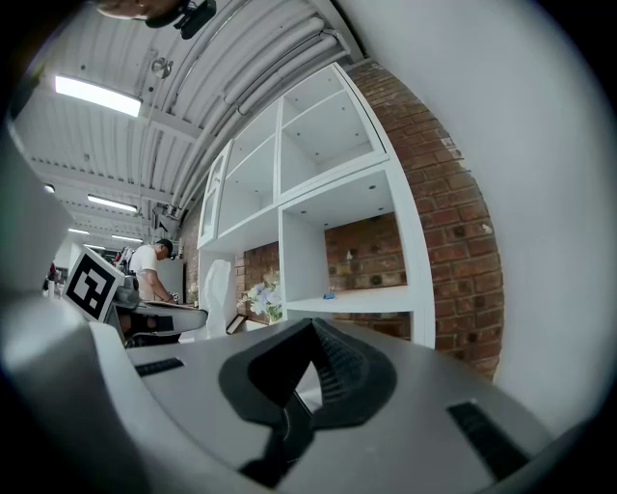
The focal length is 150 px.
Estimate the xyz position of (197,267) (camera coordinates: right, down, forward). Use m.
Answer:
(-1.526, 0.280, 1.646)

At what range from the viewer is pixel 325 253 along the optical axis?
1.688 ft

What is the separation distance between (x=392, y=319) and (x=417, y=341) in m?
0.302

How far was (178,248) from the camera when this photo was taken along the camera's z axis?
237.6 cm

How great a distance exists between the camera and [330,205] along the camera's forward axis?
0.359 meters

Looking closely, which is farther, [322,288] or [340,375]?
[322,288]

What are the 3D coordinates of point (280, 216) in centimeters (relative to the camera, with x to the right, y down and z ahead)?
(-8.0, -7.7, 36.2)

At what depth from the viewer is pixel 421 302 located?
0.174 metres

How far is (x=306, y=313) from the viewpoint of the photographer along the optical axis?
0.356 meters

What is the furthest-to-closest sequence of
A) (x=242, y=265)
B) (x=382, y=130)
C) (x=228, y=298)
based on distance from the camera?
(x=242, y=265), (x=228, y=298), (x=382, y=130)

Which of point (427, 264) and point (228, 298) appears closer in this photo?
point (427, 264)

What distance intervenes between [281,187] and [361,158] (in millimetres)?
219

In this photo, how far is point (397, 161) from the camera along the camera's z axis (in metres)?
0.217

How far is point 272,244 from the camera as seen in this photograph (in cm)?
81.5

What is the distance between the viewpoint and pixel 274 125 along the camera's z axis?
0.644 meters

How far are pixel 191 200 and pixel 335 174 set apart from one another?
327.2 centimetres

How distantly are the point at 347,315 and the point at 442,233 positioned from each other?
1.442 feet

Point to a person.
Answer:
(149, 260)
